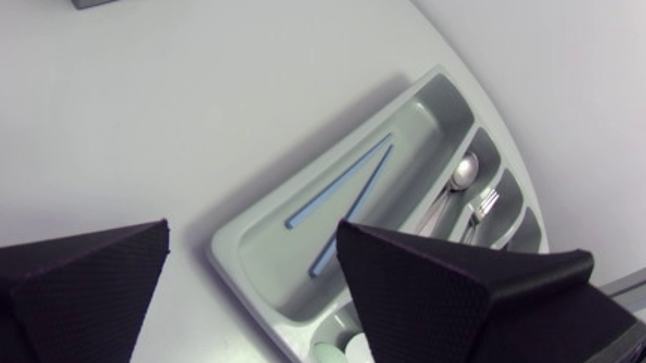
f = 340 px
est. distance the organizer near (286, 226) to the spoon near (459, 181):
24cm
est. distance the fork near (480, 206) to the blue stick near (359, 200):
20cm
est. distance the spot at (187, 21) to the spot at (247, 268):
23cm
